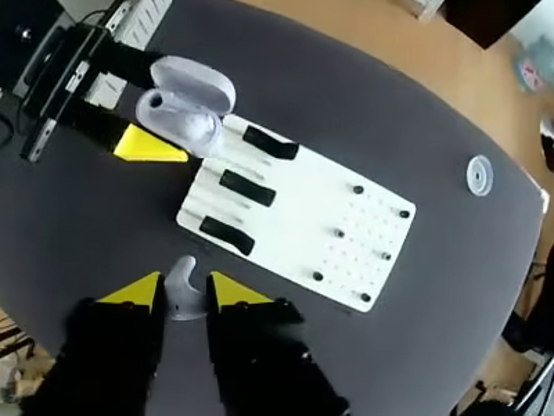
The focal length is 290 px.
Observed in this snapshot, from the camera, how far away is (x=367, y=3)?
1.165 metres

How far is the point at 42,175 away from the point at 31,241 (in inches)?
4.42

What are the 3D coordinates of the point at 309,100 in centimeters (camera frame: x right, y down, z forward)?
(4.9, -14.1, 37.8)

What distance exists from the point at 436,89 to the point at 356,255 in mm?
1234

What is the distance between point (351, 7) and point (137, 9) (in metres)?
1.258

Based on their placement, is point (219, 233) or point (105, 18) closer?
point (105, 18)

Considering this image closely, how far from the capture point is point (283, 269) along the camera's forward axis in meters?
0.372

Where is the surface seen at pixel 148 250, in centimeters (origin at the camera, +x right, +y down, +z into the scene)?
(-16.6, 5.9, 36.0)

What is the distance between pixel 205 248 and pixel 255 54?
274mm

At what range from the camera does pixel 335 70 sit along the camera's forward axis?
38.1cm

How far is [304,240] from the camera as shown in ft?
1.225

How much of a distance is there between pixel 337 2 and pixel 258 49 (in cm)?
113.9

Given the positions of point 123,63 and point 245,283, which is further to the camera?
point 245,283

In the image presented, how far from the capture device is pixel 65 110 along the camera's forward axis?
0.462ft

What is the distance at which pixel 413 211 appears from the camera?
38.8cm

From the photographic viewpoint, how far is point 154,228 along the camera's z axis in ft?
1.182

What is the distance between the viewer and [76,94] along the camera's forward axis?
0.487 feet

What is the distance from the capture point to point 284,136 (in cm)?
37.5

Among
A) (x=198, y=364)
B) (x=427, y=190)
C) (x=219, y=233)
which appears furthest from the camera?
(x=427, y=190)

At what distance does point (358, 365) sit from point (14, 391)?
0.763 meters

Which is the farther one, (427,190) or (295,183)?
(427,190)

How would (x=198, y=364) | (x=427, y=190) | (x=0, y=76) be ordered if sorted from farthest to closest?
(x=427, y=190) > (x=198, y=364) > (x=0, y=76)

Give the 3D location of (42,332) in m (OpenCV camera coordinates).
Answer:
(-0.366, 0.230, 0.342)
